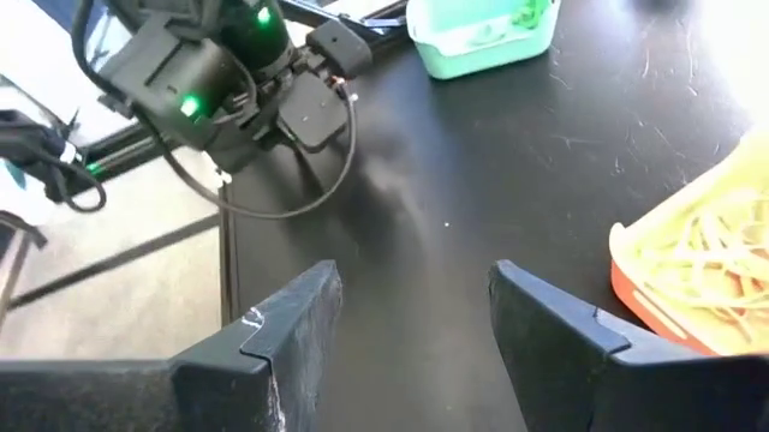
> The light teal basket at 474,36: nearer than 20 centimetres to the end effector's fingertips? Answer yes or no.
no
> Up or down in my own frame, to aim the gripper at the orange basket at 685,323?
It's down.
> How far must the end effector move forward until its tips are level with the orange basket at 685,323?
Roughly 8.0 centimetres ahead of the tips.
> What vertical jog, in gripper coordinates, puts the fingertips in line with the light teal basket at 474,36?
It's 8.8 centimetres up.
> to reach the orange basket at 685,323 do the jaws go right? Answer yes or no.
yes
